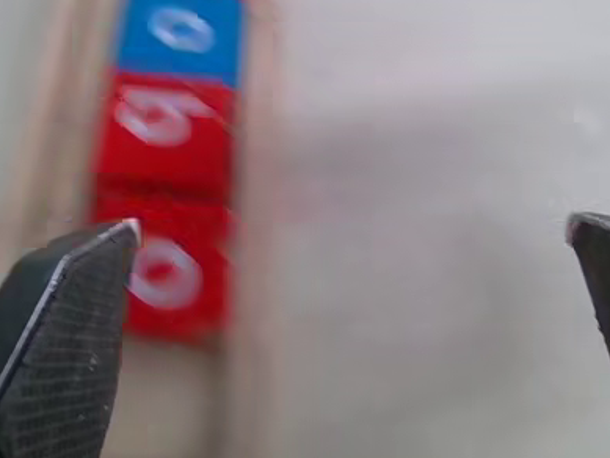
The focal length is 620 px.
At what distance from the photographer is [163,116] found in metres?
0.144

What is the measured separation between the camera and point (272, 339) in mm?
135

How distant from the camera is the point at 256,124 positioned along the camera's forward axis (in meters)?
0.157

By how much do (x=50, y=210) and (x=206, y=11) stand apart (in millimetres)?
69

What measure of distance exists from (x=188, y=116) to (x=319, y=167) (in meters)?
0.035

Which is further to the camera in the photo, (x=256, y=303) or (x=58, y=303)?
(x=256, y=303)

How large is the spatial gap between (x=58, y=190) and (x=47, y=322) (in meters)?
0.079

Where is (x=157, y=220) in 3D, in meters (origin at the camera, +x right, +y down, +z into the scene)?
(-0.032, -0.002, 0.134)

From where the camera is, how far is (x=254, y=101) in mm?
160

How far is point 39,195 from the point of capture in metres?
0.136

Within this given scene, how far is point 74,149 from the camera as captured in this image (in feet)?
0.467

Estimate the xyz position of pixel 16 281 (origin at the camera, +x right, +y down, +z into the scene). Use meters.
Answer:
(-0.034, 0.006, 0.070)

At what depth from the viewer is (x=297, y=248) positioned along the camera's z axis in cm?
14.5

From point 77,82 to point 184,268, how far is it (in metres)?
0.058

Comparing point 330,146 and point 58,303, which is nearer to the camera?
point 58,303

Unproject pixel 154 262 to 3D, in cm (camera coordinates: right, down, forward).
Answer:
(-3.2, 0.7, 13.1)

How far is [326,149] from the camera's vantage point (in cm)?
15.9

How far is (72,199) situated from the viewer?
0.137 m

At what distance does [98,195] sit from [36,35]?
2.10 inches

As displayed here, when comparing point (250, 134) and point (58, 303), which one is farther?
point (250, 134)

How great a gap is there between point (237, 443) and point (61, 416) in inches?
2.42
